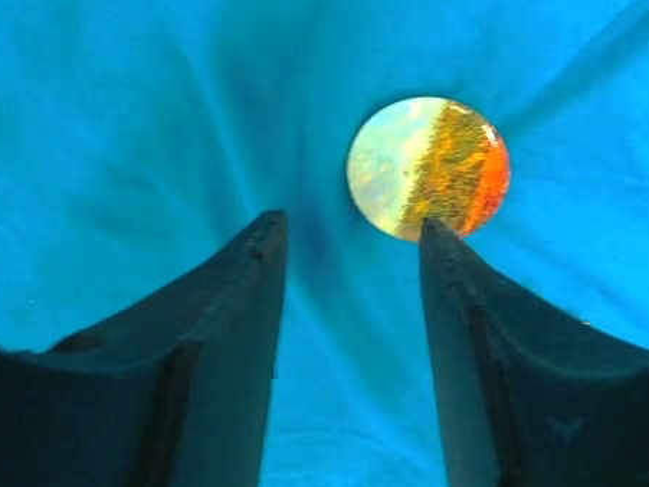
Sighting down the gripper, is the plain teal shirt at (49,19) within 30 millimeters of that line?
no
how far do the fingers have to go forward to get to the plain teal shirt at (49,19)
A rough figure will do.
It's 2 inches.
